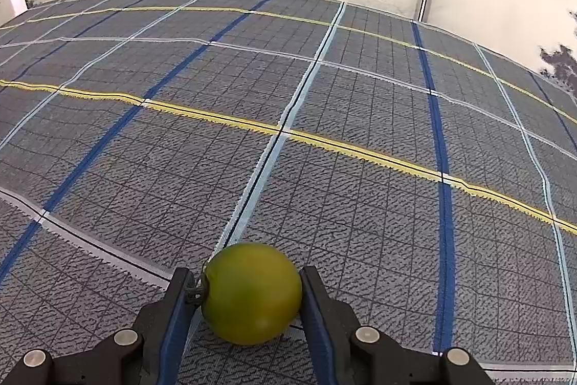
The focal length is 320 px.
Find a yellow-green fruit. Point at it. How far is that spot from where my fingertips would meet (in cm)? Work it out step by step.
Where the fingertips would meet: at (247, 283), depth ≈ 12.9 cm
Yellow-green fruit: at (251, 302), depth ≈ 9.5 cm
Forward = object depth − fingertip depth = 9.5 − 12.9 = -3.4 cm
Right of the fingertips ≈ 0.1 cm
Down from the fingertips ≈ -0.3 cm
Total distance = √(forward² + right² + down²) = √((-3.4)² + 0.1² + (-0.3)²) = 3.4 cm
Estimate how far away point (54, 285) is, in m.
0.13
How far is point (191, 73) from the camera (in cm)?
23.9
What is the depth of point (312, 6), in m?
0.36
